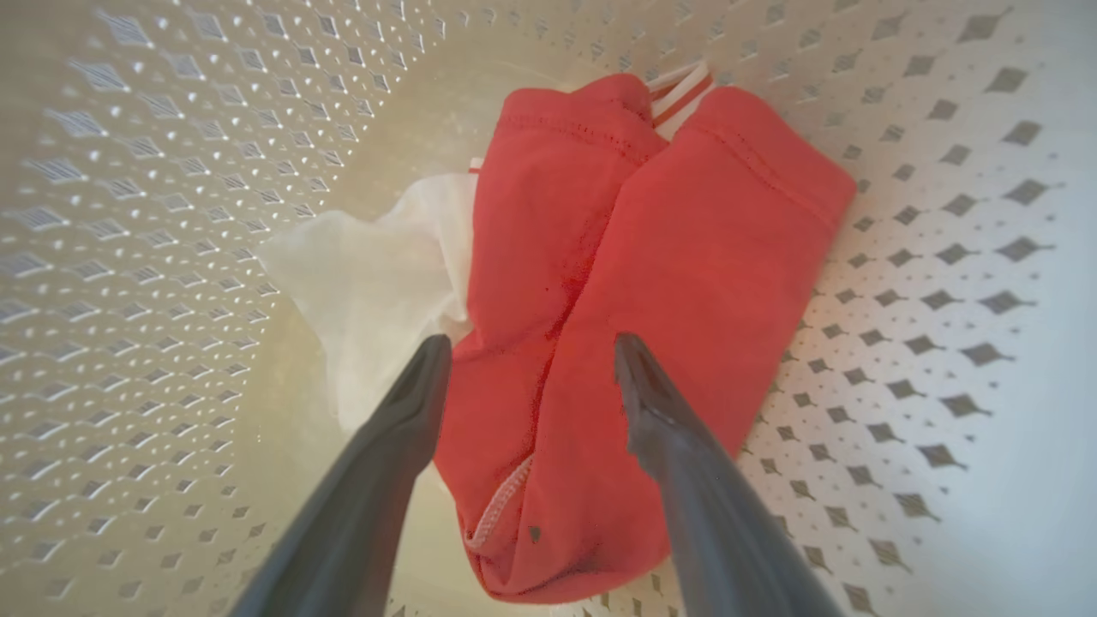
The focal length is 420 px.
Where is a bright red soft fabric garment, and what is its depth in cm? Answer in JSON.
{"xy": [572, 142], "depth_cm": 13.1}
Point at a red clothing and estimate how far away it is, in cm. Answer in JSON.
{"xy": [725, 200], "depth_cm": 12.1}
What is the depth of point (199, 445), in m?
0.17
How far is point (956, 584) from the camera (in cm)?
7.9
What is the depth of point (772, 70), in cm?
11.4
